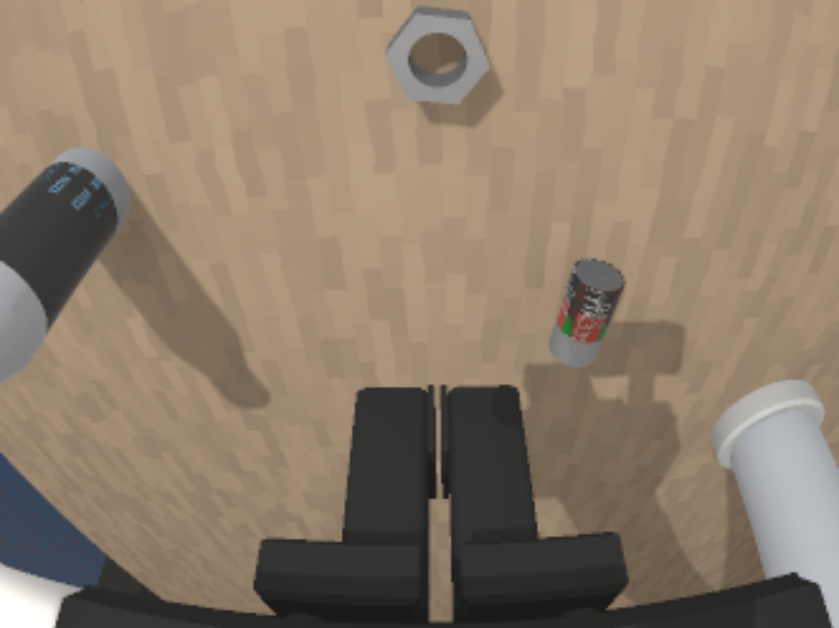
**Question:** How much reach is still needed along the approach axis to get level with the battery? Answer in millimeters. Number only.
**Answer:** 112

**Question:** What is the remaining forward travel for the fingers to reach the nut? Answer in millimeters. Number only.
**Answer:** 126

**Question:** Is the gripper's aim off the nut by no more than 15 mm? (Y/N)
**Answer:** N

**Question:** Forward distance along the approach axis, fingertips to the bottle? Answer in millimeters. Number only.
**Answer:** 50

